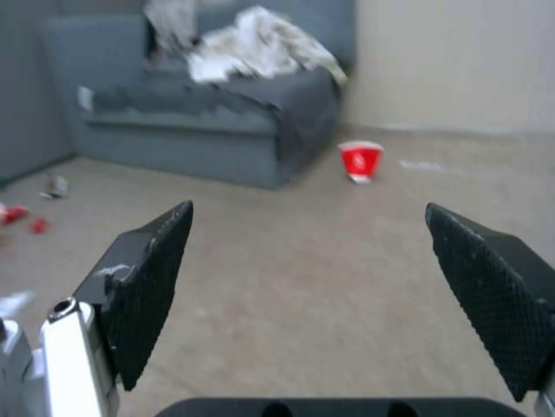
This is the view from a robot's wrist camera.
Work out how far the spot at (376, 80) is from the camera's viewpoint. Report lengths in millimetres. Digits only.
1493

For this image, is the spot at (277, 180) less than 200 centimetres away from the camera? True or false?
True

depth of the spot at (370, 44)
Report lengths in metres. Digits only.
1.452

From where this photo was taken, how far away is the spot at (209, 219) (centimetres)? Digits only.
93.5

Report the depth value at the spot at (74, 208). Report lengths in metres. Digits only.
1.092

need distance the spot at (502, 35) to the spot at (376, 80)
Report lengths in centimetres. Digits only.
53.4

